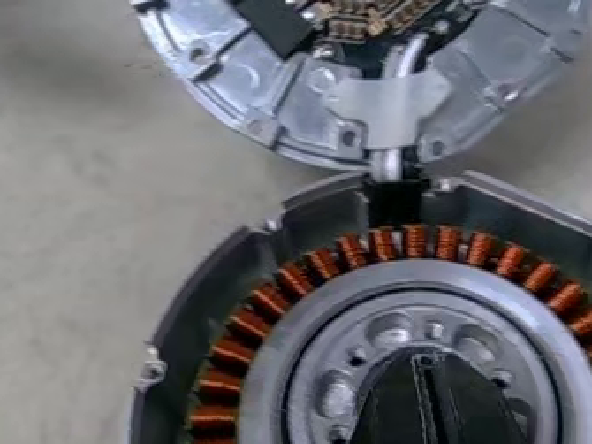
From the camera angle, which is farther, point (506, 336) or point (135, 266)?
point (135, 266)

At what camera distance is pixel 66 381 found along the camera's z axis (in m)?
0.136

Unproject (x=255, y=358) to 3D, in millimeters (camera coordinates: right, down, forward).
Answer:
(-6, 21, 106)

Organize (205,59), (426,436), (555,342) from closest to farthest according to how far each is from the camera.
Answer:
(426,436) → (555,342) → (205,59)

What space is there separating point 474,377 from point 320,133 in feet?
0.189

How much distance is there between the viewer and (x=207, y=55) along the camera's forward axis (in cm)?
13.3

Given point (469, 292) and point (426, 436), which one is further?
point (469, 292)

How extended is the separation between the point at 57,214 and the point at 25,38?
0.207ft

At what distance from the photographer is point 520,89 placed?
127 mm

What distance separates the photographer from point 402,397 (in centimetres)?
8.3

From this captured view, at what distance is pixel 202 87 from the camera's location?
0.438 feet

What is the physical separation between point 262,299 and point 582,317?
5.0 centimetres

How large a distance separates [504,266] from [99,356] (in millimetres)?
80

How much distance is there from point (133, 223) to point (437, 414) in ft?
0.310

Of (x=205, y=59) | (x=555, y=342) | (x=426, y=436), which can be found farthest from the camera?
(x=205, y=59)

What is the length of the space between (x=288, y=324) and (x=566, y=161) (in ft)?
0.259

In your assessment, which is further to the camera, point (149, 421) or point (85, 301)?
point (85, 301)

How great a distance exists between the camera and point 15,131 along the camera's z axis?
0.576 feet

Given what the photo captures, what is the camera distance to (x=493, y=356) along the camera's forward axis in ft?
0.336

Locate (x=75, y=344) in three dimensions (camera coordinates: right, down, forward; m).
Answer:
(-0.044, 0.024, 0.141)

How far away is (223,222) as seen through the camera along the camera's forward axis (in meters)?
0.151

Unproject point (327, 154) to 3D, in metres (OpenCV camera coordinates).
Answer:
(0.006, -0.012, 0.129)

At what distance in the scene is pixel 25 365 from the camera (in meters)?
0.139
